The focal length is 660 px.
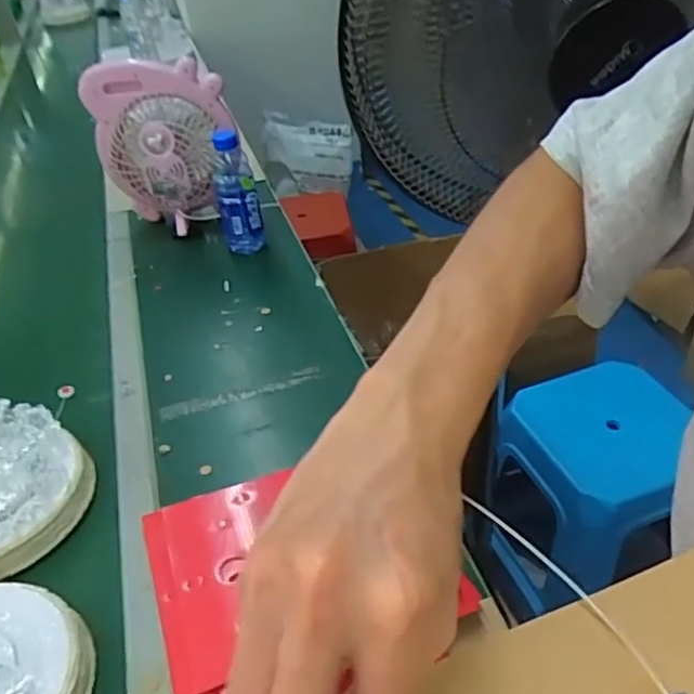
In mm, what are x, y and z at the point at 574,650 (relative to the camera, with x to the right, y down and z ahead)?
(87, 116, 247)

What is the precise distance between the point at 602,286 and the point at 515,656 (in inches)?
7.05

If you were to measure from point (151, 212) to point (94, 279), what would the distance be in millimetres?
674

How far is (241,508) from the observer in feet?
2.276

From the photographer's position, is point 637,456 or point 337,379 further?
point 637,456

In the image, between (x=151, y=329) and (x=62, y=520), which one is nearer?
(x=62, y=520)

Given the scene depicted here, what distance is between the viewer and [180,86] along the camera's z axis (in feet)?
3.918

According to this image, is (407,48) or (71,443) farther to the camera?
(71,443)

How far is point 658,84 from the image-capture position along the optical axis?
0.301 m

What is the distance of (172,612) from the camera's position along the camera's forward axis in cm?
59.9

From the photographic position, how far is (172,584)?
616 millimetres

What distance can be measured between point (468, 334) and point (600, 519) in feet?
2.894

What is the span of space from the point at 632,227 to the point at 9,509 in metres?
0.660

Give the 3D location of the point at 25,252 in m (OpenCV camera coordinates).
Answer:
(-0.884, -0.259, 1.828)

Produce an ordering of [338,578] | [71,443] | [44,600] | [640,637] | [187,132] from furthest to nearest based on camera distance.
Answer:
[187,132]
[71,443]
[44,600]
[640,637]
[338,578]

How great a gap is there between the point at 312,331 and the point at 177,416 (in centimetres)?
24.4

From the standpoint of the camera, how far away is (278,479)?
73.0cm

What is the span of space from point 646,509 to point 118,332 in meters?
0.873

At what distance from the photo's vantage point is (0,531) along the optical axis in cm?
69.7

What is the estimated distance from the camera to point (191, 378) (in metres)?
0.945

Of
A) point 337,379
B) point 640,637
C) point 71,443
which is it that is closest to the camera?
point 640,637

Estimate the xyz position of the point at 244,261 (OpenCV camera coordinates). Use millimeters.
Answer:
(-187, -156, 1201)

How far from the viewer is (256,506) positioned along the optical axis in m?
0.696
